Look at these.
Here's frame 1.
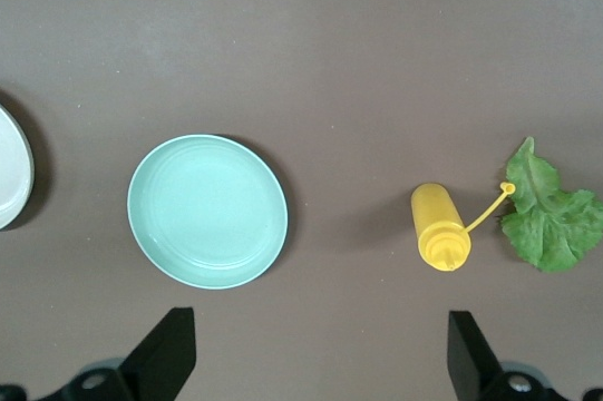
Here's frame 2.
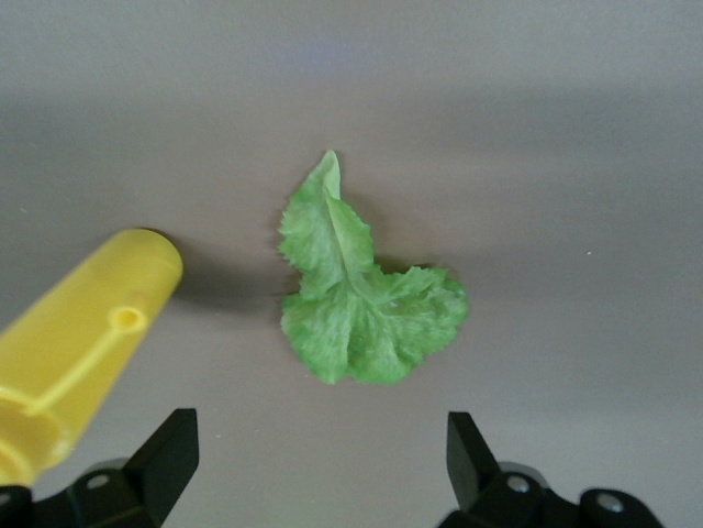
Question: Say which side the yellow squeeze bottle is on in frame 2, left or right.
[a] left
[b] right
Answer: a

